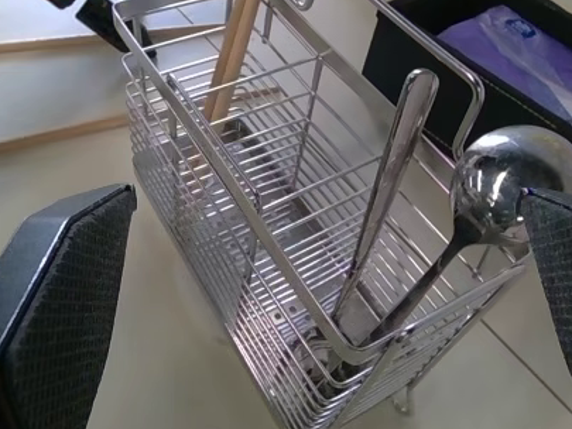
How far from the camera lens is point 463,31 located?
443 mm

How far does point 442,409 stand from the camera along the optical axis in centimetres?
30.9

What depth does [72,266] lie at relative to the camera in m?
0.071

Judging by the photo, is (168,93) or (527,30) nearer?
(168,93)

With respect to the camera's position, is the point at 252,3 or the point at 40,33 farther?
the point at 40,33

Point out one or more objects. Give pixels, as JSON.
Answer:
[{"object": "basket", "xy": [264, 251]}]

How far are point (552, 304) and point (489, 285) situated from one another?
0.117m

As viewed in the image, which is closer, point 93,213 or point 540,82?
point 93,213

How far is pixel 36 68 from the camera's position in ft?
1.362

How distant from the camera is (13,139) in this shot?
36.3cm

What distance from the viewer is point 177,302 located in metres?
0.323

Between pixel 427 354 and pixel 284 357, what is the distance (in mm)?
62

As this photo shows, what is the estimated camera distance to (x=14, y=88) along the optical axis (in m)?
0.400

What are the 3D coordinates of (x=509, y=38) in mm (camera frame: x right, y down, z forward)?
(181, -143, 453)

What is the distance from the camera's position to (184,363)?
0.301 metres

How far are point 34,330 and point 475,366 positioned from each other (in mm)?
304

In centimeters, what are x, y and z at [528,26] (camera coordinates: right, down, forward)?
(20.6, -16.0, 47.3)

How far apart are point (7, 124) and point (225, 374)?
0.235m
